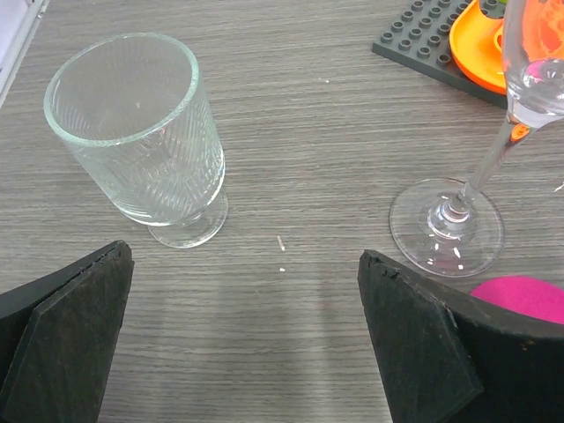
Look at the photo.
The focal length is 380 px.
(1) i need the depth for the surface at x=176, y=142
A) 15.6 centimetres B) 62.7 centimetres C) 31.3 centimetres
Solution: A
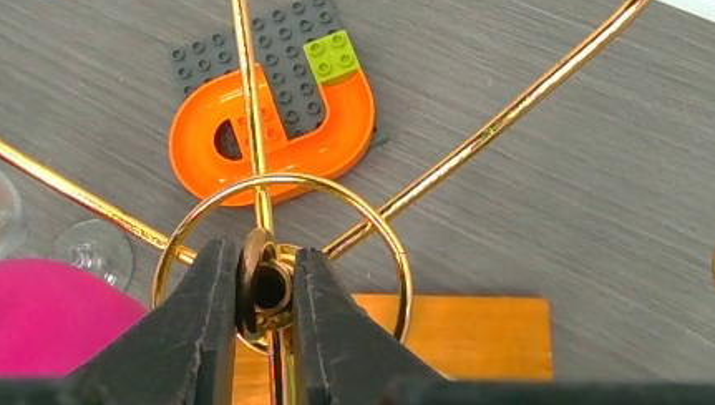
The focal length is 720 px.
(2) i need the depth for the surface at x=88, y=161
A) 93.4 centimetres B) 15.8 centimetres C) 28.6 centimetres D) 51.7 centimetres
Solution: D
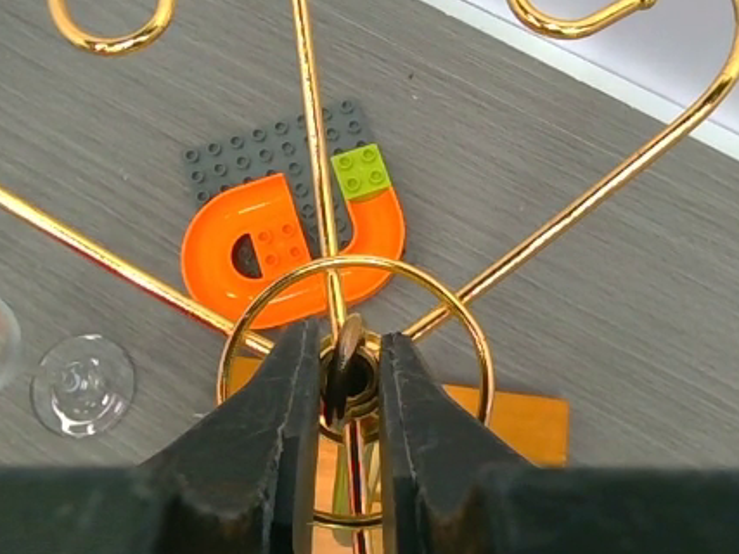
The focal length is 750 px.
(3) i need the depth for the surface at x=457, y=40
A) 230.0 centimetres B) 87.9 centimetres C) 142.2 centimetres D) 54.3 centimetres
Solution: D
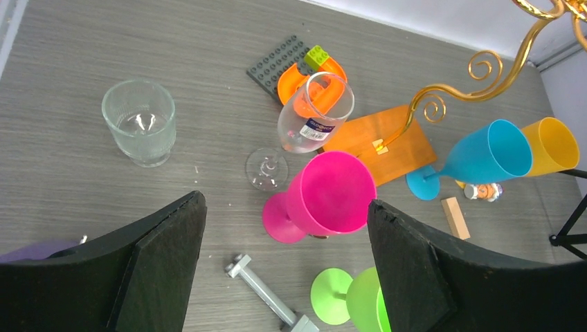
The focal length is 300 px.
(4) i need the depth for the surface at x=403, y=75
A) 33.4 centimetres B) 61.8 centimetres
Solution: B
